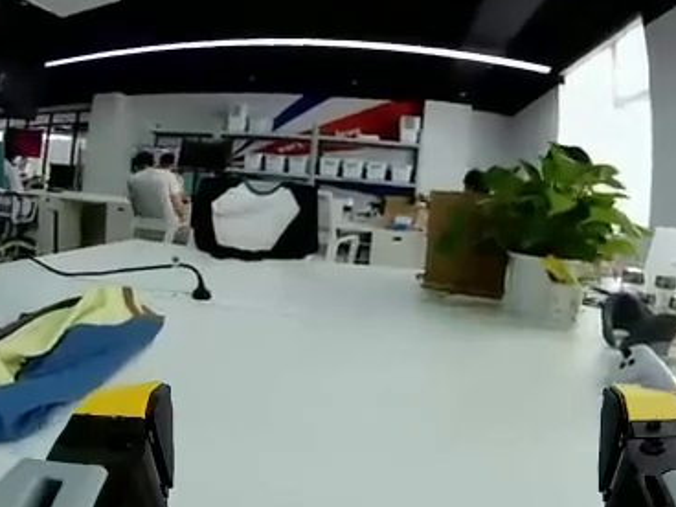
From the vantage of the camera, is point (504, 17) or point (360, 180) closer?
point (504, 17)

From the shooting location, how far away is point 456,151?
511.6 cm

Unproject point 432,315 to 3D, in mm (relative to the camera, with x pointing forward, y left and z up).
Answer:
(731, -181, -121)

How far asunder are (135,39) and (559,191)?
5.24 meters

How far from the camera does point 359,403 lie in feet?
1.27

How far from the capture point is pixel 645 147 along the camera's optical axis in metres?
2.16

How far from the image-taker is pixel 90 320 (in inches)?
17.11

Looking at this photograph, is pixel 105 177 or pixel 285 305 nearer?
pixel 285 305

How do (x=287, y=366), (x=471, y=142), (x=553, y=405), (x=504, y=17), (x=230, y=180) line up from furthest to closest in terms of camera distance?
(x=471, y=142) > (x=504, y=17) > (x=230, y=180) > (x=287, y=366) > (x=553, y=405)

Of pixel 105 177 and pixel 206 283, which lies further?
pixel 105 177

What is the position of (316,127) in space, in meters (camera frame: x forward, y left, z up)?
(5.372, 0.329, 1.798)

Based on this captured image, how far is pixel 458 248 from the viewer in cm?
91.2

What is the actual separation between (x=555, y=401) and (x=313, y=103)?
18.357 feet

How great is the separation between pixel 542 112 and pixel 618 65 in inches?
66.66

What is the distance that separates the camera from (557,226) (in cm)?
64.6

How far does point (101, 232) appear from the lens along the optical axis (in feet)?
11.09

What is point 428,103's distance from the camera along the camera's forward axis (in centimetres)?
514.2

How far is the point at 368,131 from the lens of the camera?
5288mm

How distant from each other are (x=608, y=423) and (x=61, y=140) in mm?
7712

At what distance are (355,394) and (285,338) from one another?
7.21 inches

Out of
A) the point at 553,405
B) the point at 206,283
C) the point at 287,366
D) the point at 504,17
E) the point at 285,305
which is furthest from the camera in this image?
the point at 504,17

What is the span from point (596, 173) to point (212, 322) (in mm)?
723

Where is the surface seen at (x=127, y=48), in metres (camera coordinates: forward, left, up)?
(4.007, 2.855, 2.540)
